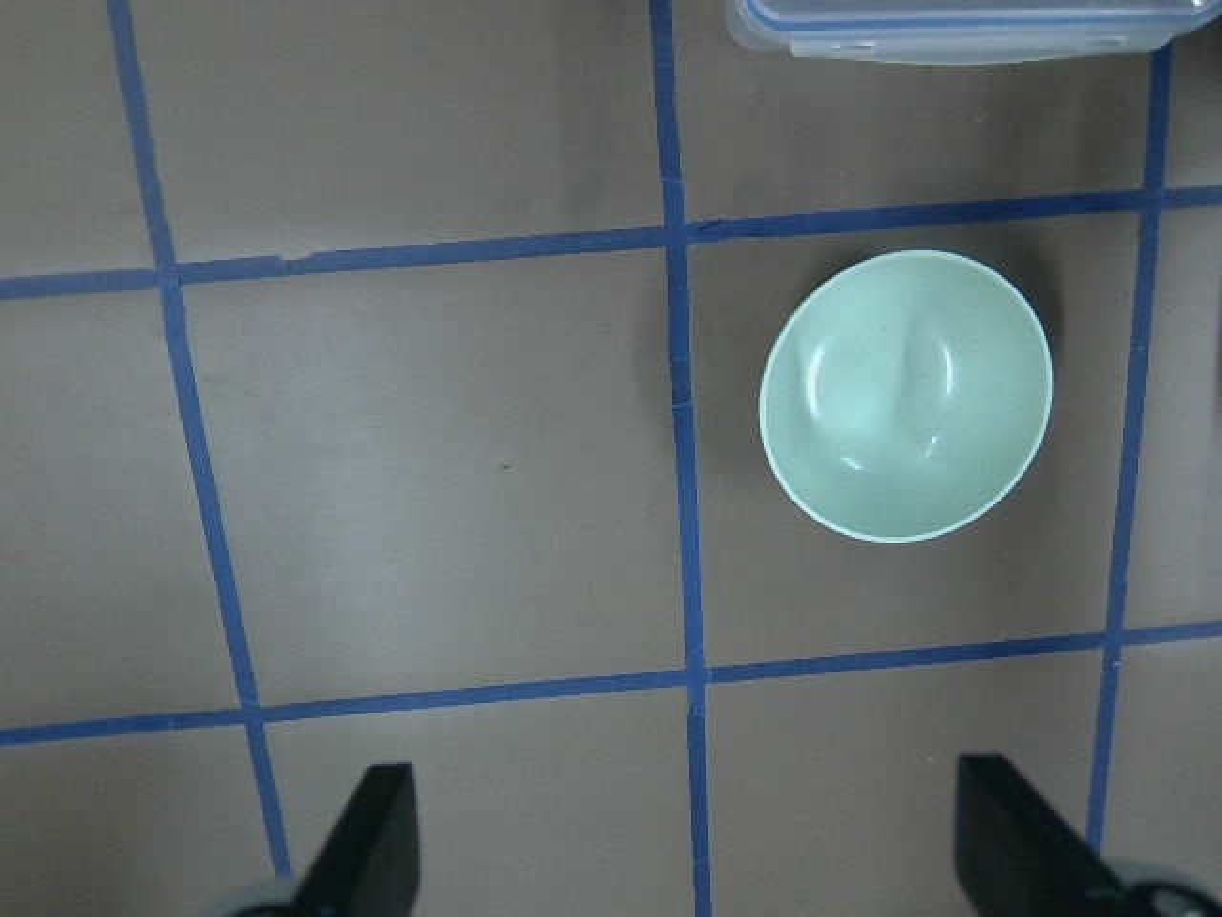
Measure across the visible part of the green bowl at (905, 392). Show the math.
True size ≈ 13.4 cm
Opposite edges: (906, 251), (906, 541)
Size in the image = 541 - 251 = 290 px
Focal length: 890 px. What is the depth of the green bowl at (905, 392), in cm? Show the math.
Distance = focal length * true size / size in the image = 890 * 13.4 / 290 = 41.1 cm
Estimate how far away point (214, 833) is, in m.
0.510
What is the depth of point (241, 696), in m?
0.487
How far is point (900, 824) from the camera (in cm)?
53.0
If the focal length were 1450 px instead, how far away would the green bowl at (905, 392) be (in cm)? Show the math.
Distance = focal length * true size / size in the image = 1450 * 13.4 / 290 = 67.0 cm
